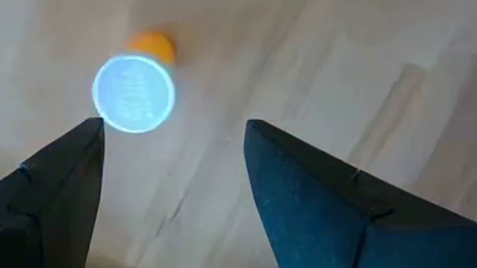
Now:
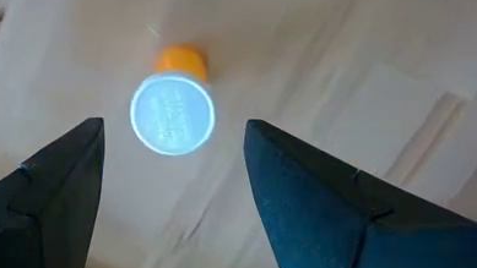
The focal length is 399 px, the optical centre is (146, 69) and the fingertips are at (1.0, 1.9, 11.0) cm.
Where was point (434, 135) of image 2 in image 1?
[398, 108]
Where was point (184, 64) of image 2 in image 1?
[150, 48]
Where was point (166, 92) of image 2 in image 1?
[126, 71]
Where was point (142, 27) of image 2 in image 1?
[111, 17]
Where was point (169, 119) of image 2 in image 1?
[131, 97]
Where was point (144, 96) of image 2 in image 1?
[104, 75]
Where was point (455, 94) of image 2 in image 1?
[416, 65]
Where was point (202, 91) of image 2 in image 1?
[161, 69]
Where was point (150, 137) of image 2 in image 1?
[112, 115]
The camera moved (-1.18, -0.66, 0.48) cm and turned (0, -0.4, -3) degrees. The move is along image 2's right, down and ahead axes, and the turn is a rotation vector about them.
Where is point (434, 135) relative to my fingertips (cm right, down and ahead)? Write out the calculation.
Match in image 1: (398, 108)
Lens distortion: small
Without the rotation = (398, 108) rotated by (0, 0.4, 3) degrees = (400, 121)
Parallax in x = 400 - 434 = -34 px
Pixels from centre = 400 - 146 = 254 px
Depth = (focal length * move right - pixels from centre * move ahead) / parallax = (399 * (-1.18) - 254 * 0.48) / (-34) = (-470.82 - 121.92) / (-34) = -592.74 / (-34) = 17.4 cm
Right of the camera: about 12.8 cm
Down from the camera: about 2.9 cm
From the fingertips = (right, down, depth) - fingertips = (12.8, 2.9, 17.4) - (1.0, 1.9, 11.0) = (11.8, 1.0, 6.4) cm
Between the fingers? no
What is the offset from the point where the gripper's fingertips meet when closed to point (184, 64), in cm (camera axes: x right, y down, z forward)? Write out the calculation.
Match in image 1: (150, 48)
Lens distortion: small
Without the rotation = (150, 48) rotated by (0, 0.4, 3) degrees = (154, 48)
Parallax in x = 154 - 184 = -30 px
Pixels from centre = 154 - 146 = 8 px
Depth = (focal length * move right - pixels from centre * move ahead) / parallax = (399 * (-1.18) - 8 * 0.48) / (-30) = (-470.82 - 3.84) / (-30) = -474.66 / (-30) = 15.8 cm
Right of the camera = (x - centre x) * depth / focal length = (184 - 146) * 15.8 / 399 = 1.5 cm
Down from the camera = (y - centre y) * depth / focal length = (64 - 69) * 15.8 / 399 = -0.2 cm
From the fingertips = (right, down, depth) - fingertips = (1.5, -0.2, 15.8) - (1.0, 1.9, 11.0) = (0.5, -2.1, 4.8) cm
Between the fingers? no
